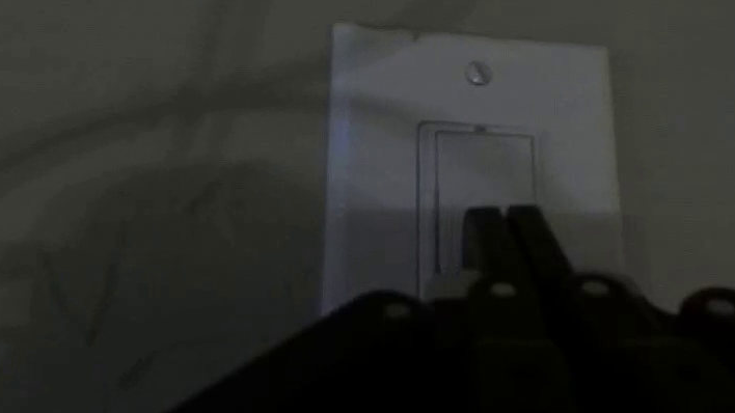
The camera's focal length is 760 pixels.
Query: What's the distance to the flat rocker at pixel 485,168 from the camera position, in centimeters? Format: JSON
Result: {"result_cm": 20.7}
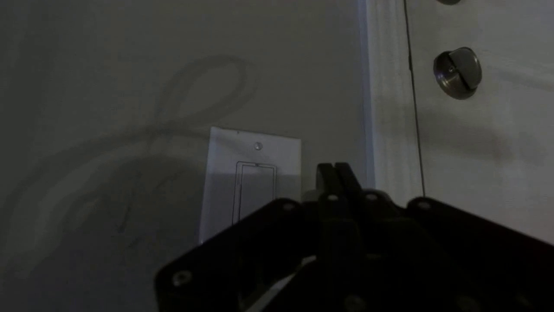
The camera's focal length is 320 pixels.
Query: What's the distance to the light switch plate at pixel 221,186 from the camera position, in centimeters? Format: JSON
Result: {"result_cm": 25.3}
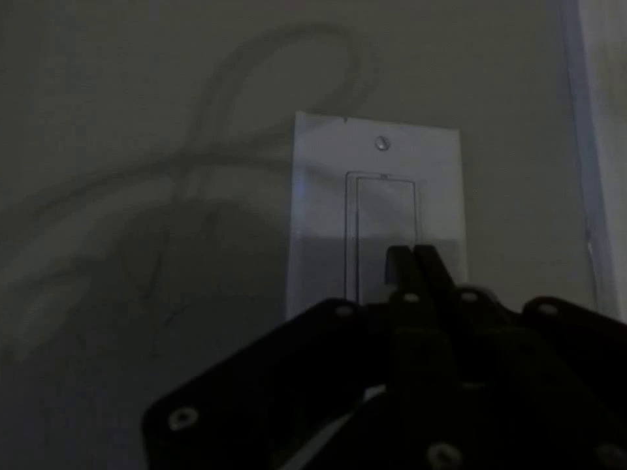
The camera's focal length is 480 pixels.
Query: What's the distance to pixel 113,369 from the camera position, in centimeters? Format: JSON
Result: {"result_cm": 18.1}
